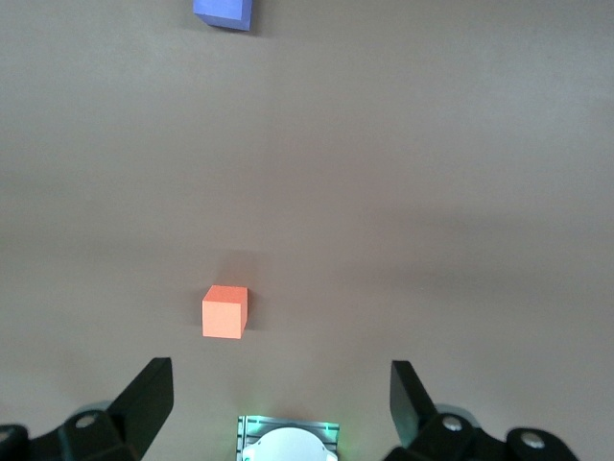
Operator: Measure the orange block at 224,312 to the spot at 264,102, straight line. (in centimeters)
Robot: 32.5
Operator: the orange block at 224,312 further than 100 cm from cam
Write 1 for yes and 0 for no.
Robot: 0
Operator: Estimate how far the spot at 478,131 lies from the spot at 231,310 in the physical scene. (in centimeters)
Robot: 46.2
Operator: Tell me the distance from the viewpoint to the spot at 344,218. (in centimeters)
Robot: 59.0
